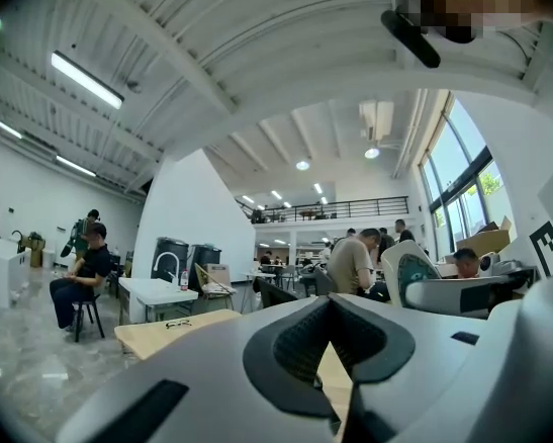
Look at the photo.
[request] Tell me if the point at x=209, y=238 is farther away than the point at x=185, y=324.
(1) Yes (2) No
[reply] 1
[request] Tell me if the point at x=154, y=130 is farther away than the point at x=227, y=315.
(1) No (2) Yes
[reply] 2
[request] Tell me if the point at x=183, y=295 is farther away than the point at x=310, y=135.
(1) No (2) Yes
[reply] 1
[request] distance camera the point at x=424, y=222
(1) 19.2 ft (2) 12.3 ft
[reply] 2
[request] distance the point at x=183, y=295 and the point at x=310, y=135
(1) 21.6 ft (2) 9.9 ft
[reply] 1
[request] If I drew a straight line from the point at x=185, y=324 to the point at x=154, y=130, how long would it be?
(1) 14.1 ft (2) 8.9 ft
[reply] 2
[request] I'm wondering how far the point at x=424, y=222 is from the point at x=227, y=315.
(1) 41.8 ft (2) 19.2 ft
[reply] 2
